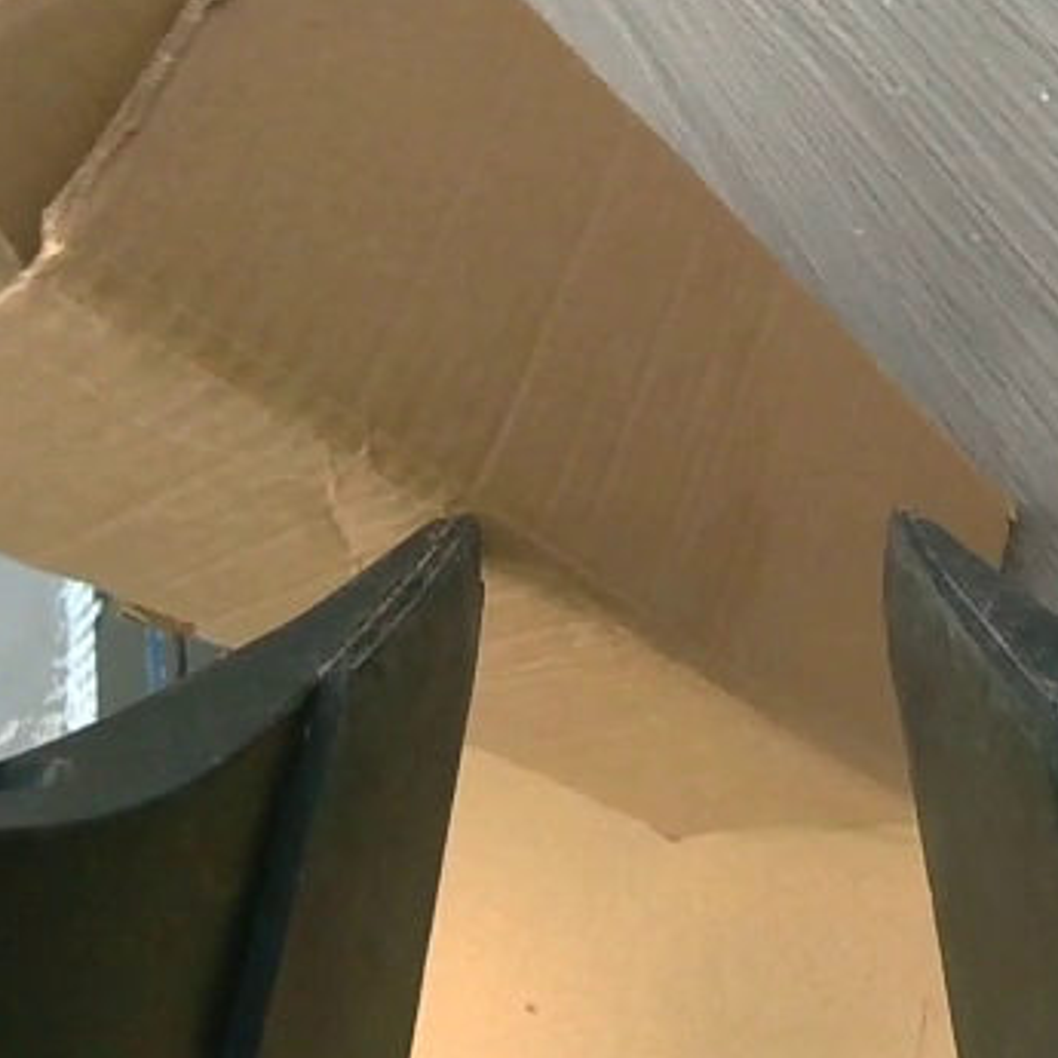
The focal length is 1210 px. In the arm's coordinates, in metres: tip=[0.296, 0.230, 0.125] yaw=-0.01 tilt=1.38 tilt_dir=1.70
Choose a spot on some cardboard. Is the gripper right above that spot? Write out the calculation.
Cardboard: at (271, 253)
Where the gripper would land: (1038, 694)
Offset right in the image ≈ -0.010 m
Offset up in the image ≈ 0.018 m
Image right, in the arm's axes = (cos(yaw), sin(yaw)) = (cos(-0.01), sin(-0.01)) = (1.000, -0.010)
Image up, in the arm's axes = (-sin(yaw), cos(yaw)) = (0.010, 1.000)
Move = offset right * image right + offset up * image up = -0.010 * (1.000, -0.010) + 0.018 * (0.010, 1.000) = (-0.010, 0.018) m
Goal = tip + move = (0.296, 0.230) + (-0.010, 0.018) = (0.286, 0.248) m
Distance to move = sqrt((-0.010)^2 + 0.018^2) = 0.021 m
Lined up (within 0.02 m)? 0.021 >= 0.02, so no
